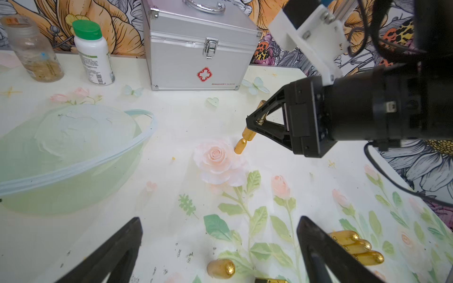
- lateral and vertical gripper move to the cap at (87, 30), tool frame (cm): left 23.7; up 11.9
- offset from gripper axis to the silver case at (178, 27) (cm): left 8.3; up 12.5
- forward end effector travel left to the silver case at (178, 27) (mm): 300
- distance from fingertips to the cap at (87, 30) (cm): 37.7
